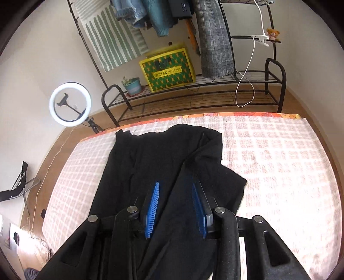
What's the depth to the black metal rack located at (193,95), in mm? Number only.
1139
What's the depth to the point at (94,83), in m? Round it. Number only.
1.37
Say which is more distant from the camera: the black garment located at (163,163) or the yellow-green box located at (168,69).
yellow-green box
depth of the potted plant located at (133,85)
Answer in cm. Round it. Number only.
98
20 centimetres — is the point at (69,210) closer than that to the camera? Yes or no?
No
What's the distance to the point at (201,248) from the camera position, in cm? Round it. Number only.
18
